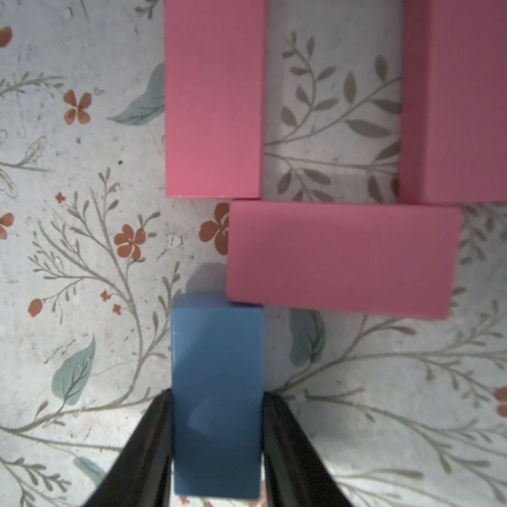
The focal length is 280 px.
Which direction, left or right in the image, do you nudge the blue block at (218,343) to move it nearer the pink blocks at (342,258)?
right
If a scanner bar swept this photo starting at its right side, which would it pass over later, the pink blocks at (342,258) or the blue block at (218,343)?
the blue block
